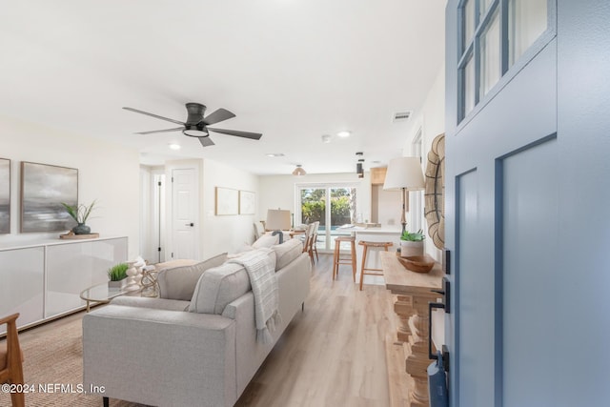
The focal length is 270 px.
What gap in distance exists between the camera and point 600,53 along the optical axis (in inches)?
11.3

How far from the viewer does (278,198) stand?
772cm

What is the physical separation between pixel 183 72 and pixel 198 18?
2.08 feet

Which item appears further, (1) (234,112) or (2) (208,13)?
(1) (234,112)

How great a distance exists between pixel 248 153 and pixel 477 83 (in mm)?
4402

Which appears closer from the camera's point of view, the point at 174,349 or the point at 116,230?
the point at 174,349

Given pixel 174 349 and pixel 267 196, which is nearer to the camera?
pixel 174 349

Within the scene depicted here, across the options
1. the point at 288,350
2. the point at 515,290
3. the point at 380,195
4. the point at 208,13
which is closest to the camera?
the point at 515,290

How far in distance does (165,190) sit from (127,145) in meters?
1.62

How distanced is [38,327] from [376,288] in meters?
4.13

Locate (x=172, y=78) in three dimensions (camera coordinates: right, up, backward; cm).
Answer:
(-102, 96, -206)

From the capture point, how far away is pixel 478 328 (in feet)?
2.06

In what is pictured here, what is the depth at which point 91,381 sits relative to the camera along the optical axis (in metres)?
1.61

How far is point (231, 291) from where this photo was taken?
63.7 inches

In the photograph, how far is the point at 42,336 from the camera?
258 centimetres

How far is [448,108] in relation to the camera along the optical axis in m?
0.92

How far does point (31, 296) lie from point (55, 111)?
6.22 ft

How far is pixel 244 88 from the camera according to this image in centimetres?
223

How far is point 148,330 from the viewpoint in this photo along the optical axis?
4.94 feet

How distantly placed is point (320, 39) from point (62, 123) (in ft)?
10.6

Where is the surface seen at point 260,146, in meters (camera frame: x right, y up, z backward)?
(-0.70, 0.90, -4.21)

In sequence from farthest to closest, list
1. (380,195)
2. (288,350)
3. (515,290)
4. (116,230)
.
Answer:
1. (380,195)
2. (116,230)
3. (288,350)
4. (515,290)

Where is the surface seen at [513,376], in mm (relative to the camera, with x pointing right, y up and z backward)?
(376, -312, -483)
